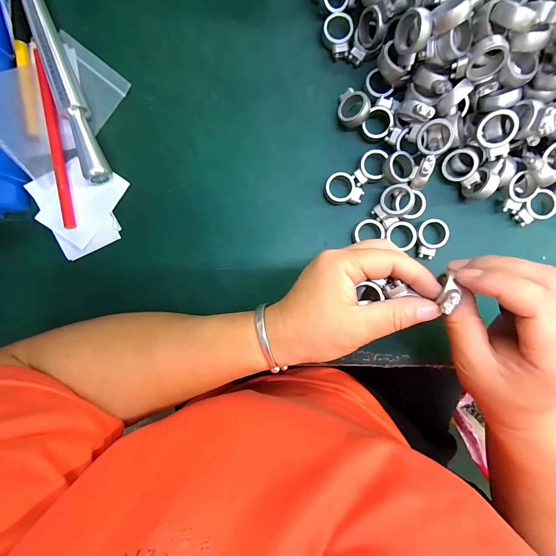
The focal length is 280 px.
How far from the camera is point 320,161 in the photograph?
0.252 meters

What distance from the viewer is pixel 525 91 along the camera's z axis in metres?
0.216

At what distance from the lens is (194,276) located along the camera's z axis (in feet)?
0.845

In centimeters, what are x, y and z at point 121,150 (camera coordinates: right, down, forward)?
(-14.3, -11.6, 25.5)

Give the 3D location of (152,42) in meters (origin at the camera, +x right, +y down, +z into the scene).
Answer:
(-0.113, -0.213, 0.252)

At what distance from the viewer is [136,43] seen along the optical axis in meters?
0.252

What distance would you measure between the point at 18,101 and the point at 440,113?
351 mm

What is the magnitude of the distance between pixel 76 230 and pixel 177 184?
0.100 meters

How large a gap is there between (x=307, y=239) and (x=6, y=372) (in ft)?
0.750

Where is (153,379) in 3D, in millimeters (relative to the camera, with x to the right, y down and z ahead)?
(-86, 70, 192)

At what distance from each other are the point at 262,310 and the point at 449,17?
23.9cm

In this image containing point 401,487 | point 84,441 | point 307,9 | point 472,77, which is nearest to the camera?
point 84,441

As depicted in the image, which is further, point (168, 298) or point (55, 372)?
point (168, 298)

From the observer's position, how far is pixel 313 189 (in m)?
0.253

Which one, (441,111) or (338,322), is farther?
(441,111)

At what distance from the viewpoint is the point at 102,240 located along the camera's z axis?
0.256 m

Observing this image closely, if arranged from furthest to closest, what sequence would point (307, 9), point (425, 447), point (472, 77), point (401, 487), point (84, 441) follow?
1. point (425, 447)
2. point (307, 9)
3. point (472, 77)
4. point (401, 487)
5. point (84, 441)

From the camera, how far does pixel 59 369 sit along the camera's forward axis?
187 mm

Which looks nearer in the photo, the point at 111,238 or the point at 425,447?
the point at 111,238

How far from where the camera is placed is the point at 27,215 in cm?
25.3

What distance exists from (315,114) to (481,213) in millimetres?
174

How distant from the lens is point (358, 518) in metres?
0.164

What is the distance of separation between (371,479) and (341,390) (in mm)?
146
